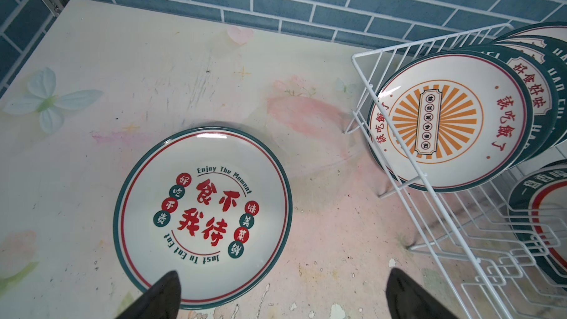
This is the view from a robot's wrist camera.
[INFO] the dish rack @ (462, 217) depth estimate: 337 mm.
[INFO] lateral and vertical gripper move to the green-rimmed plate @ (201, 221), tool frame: Left: 98 mm, down: 96 mm.
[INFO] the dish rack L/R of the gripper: Right.
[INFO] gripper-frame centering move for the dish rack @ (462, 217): Right: 293 mm, down: 143 mm.
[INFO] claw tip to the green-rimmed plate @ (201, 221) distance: 197 mm.
